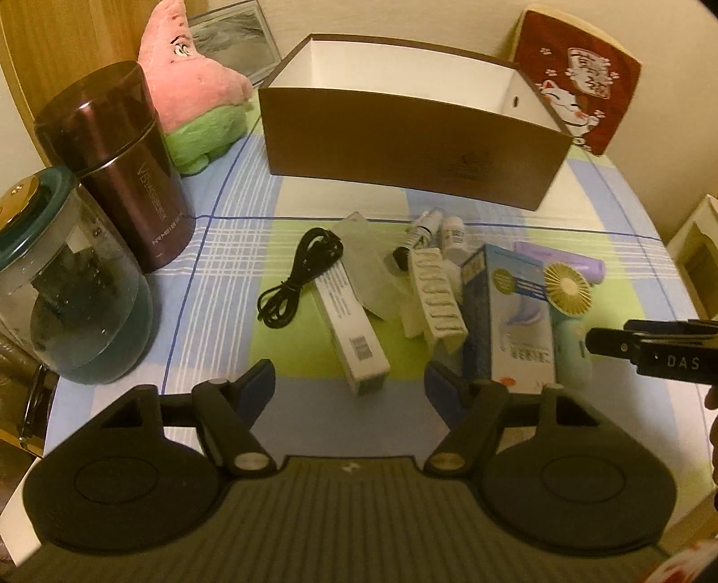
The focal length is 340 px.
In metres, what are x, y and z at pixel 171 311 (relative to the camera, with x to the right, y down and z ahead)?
(-0.166, 0.025, 0.279)

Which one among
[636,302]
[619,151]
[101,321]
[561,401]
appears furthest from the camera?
[619,151]

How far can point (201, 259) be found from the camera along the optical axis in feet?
1.029

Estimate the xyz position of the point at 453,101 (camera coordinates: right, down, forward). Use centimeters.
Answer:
(17.6, -31.2, 48.9)

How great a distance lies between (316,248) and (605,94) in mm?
566

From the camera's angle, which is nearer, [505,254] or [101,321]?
[101,321]

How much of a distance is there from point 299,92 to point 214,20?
1.093 ft

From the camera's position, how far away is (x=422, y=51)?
16.61 inches

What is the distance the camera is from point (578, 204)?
0.388 m

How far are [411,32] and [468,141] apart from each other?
429 millimetres

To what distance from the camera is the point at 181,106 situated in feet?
0.980

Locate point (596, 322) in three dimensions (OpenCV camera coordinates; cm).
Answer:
(26.2, 4.0, 28.4)

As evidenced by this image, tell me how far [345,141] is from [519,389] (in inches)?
11.28

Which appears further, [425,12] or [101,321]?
[425,12]

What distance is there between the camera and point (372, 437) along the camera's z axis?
0.226 m

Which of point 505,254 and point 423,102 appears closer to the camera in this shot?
point 505,254

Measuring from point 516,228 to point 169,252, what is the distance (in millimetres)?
382

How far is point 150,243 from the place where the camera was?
0.276 metres

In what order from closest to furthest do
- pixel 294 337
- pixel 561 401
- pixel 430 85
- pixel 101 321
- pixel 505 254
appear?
pixel 561 401 < pixel 101 321 < pixel 505 254 < pixel 294 337 < pixel 430 85

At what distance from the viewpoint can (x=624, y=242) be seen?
1.160ft

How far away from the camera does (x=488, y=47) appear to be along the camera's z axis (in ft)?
1.771

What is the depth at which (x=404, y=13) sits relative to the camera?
19.52 inches

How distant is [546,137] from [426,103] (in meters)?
0.134
